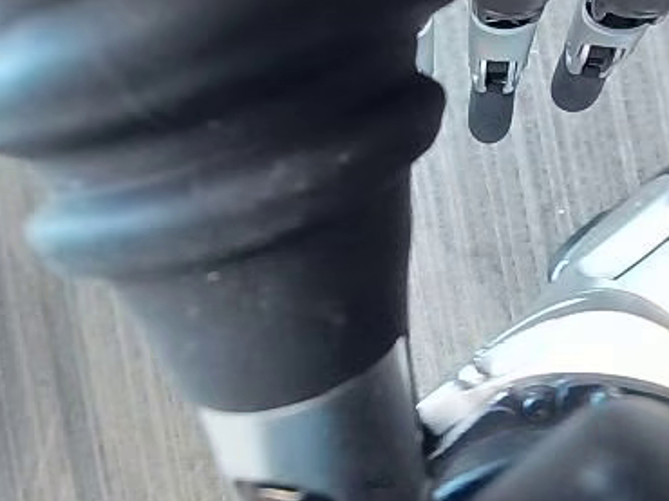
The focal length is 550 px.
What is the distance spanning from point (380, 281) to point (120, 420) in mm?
972

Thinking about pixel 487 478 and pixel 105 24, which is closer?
pixel 105 24

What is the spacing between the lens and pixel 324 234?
64mm

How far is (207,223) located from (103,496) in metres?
1.082

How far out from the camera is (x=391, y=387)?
80mm

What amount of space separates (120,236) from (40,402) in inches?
43.50

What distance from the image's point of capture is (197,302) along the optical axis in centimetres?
6.7

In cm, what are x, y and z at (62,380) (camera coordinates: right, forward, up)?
(-46.4, 98.0, -22.1)

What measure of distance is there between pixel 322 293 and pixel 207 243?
0.59 inches

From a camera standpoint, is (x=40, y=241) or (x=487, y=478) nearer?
(x=40, y=241)

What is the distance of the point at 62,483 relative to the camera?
102.7 cm

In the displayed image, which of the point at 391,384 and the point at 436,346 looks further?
the point at 436,346

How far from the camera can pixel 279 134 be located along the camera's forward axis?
0.059 m

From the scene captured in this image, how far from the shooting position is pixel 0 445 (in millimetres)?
1087

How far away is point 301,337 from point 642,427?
0.194ft

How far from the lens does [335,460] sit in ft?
0.255

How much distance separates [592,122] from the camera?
541 mm

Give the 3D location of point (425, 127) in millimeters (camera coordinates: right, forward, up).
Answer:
(12, 68, 16)

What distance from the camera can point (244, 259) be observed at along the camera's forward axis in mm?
64

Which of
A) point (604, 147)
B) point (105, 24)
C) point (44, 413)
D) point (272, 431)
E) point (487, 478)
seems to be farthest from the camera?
point (44, 413)

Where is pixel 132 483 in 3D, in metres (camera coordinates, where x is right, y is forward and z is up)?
(-0.331, 0.947, -0.384)

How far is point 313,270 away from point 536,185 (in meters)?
0.564

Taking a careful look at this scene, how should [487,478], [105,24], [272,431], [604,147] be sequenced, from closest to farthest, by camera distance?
[105,24], [272,431], [487,478], [604,147]
